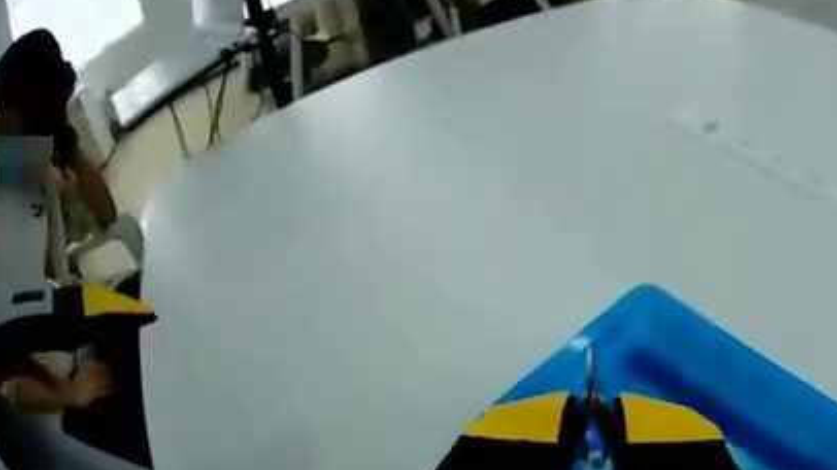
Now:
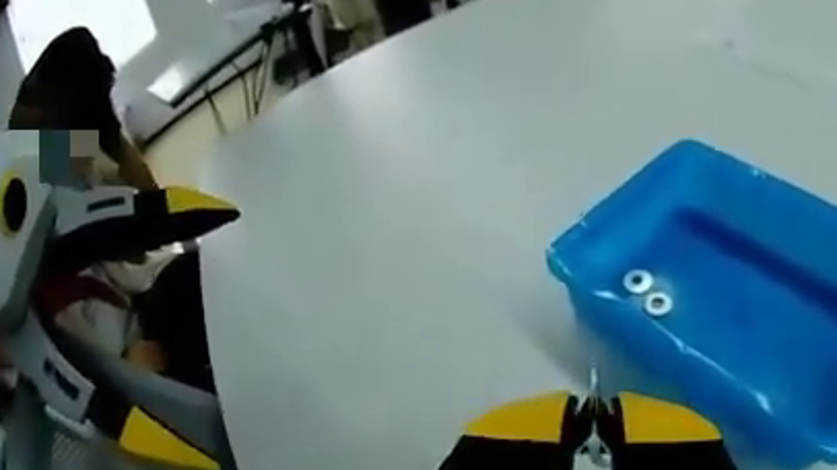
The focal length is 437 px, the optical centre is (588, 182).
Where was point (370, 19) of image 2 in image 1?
[352, 31]
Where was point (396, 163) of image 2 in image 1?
[338, 242]
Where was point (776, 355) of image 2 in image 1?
out of view
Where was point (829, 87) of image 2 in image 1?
[815, 186]
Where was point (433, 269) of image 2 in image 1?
[367, 382]
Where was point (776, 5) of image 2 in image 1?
[764, 75]
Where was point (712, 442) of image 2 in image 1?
on the gripper
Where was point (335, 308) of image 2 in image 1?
[268, 406]
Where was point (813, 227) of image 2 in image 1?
[778, 394]
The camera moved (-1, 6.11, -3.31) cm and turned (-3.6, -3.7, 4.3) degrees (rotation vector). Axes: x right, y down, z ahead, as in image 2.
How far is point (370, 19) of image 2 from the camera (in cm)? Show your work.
Same point in image 1: (352, 31)
Lens distortion: too large to triangulate
Depth ≈ 252.2 cm
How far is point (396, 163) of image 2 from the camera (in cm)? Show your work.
Same point in image 1: (338, 242)
Lens distortion: too large to triangulate
Depth ≈ 36.9 cm
